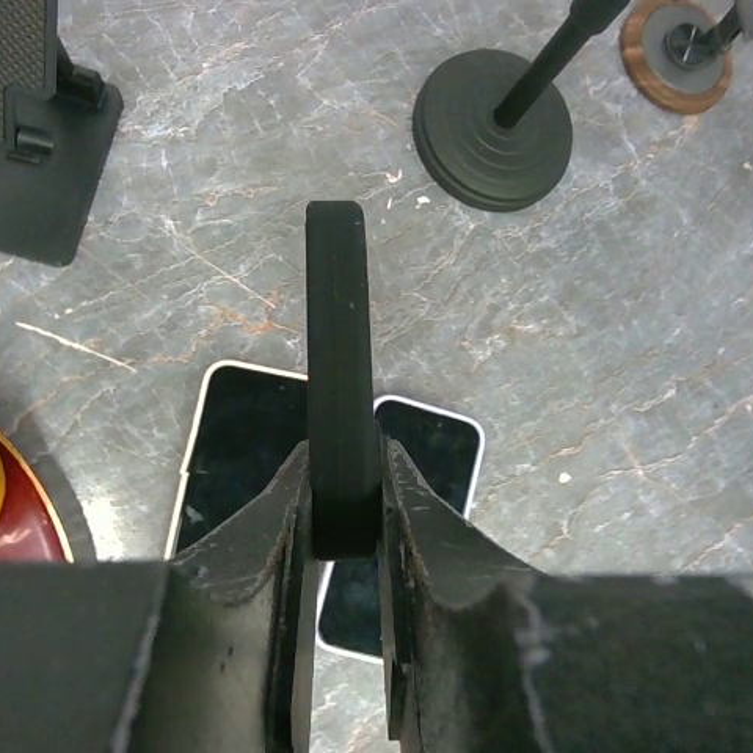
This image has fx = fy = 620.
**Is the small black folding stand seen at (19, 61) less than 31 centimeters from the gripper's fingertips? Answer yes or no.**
Yes

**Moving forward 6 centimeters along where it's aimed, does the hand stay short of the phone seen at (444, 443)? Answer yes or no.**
Yes

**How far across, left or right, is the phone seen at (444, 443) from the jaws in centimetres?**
right by 5.5

